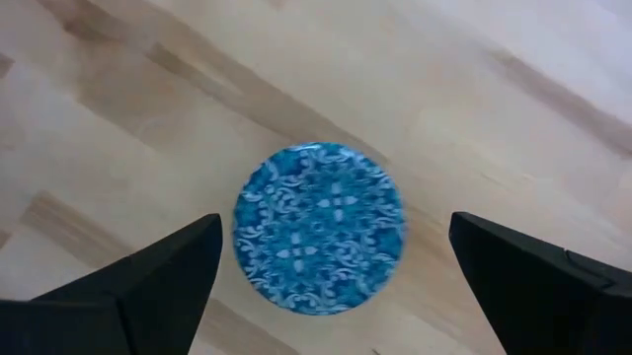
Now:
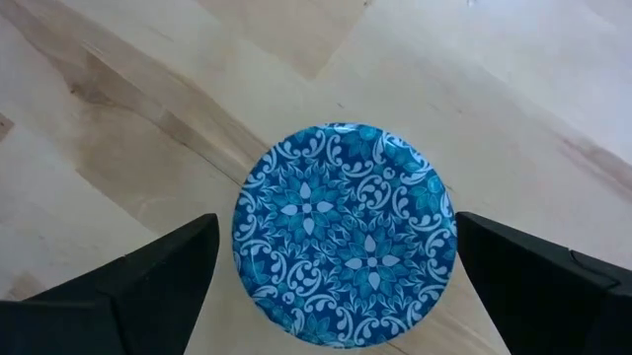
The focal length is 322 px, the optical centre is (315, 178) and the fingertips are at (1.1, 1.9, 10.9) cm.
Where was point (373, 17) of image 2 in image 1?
out of view
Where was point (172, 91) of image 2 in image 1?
[158, 24]
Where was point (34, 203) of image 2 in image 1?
[40, 131]
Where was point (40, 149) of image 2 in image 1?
[41, 83]
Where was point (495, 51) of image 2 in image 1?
out of view
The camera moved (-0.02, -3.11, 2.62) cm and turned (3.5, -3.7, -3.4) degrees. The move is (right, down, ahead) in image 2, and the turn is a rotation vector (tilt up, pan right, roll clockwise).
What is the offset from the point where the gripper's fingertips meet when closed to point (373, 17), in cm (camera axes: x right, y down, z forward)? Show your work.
In image 1: out of view, so can't triangulate
Depth by eye ≈ 13.3 cm
Right of the camera = (x - centre x) * depth / focal length = (373 - 315) * 13.3 / 322 = 2.4 cm
Down from the camera = (y - centre y) * depth / focal length = (17 - 178) * 13.3 / 322 = -6.7 cm
Offset = (right, down, depth) - fingertips = (2.4, -6.7, 13.3) - (1.1, 1.9, 10.9) = (1.3, -8.6, 2.4) cm
Would closing now pinch that exact spot? no
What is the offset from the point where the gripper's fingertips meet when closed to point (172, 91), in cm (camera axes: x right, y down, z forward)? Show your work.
In image 1: (158, 24)
Lens distortion: small
Corrected for the turn = (158, 24) rotated by (-3.5, 3.7, 3.4) degrees = (195, 43)
Shift in y = 43 - 91 = -48 px
Pixels from centre = 43 - 178 = -135 px
Depth = (focal length * move down - pixels from centre * move ahead) / shift = (322 * (-3.11) - (-135) * 2.62) / (-48) = (-1001.42 - (-353.7)) / (-48) = -647.72 / (-48) = 13.5 cm
Right of the camera = (x - centre x) * depth / focal length = (172 - 315) * 13.5 / 322 = -6.0 cm
Down from the camera = (y - centre y) * depth / focal length = (91 - 178) * 13.5 / 322 = -3.6 cm
Offset = (right, down, depth) - fingertips = (-6.0, -3.6, 13.5) - (1.1, 1.9, 10.9) = (-7.1, -5.5, 2.6) cm
Would closing now pinch that exact spot? no
